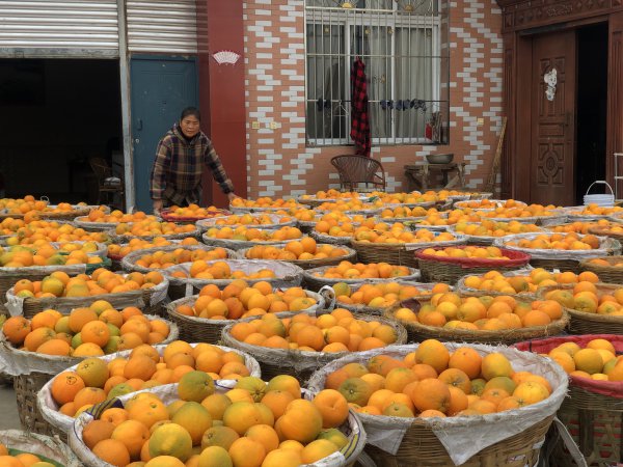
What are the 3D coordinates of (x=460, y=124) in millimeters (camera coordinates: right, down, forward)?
(2112, -1553, 11562)

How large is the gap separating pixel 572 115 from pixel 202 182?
500 cm

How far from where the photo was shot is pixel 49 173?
58.6 ft

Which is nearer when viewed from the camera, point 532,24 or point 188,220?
point 188,220

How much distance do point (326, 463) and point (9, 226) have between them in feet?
15.7

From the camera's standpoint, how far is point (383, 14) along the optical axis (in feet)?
35.8

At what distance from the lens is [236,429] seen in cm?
202

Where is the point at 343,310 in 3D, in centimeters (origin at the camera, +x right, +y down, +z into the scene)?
(13, 32, 333)

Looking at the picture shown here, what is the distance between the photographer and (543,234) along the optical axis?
16.8 ft

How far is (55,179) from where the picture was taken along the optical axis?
58.6ft

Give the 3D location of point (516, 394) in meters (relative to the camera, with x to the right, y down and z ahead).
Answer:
(0.60, 0.47, 2.38)

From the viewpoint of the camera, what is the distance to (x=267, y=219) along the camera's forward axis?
6105mm

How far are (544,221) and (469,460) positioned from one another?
423cm

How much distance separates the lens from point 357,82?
10.6 metres

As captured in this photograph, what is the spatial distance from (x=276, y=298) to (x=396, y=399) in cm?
136

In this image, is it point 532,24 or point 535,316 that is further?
point 532,24

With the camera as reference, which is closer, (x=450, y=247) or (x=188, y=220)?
(x=450, y=247)

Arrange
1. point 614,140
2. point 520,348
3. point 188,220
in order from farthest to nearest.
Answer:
point 614,140, point 188,220, point 520,348

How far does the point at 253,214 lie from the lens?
260 inches

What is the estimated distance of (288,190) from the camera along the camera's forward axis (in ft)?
35.2

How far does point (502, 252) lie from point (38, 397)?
117 inches

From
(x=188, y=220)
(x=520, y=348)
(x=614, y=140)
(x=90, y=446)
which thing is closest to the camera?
(x=90, y=446)

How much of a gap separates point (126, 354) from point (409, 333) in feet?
3.62
